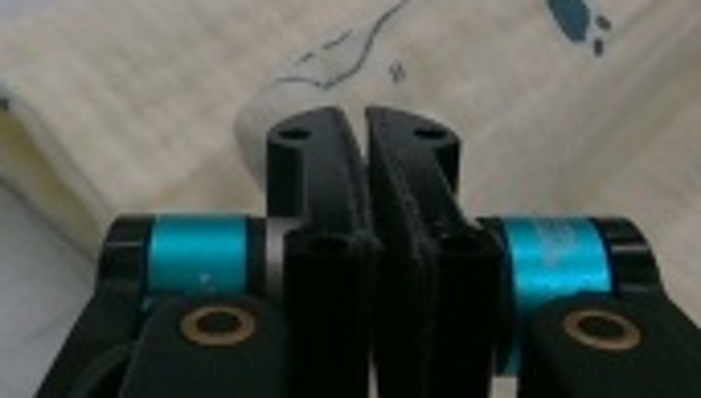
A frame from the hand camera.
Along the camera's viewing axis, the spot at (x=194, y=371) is 7cm out.
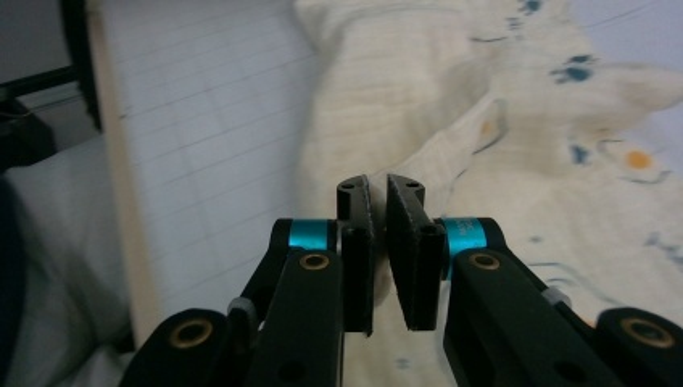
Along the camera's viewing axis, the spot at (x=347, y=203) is 10cm out.
